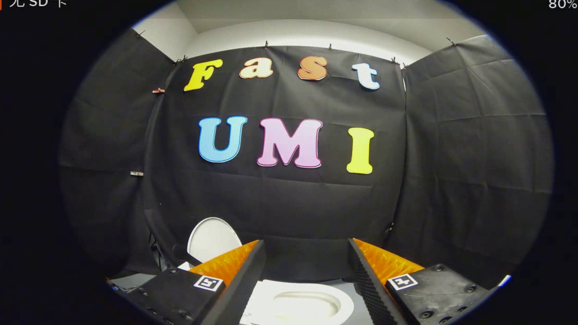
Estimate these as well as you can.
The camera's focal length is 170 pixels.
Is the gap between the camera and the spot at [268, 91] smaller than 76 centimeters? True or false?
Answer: false
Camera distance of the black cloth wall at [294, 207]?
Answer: around 89 centimeters
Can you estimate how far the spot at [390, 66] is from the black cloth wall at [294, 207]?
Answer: around 137 centimeters
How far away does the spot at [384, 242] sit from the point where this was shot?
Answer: around 90 centimeters
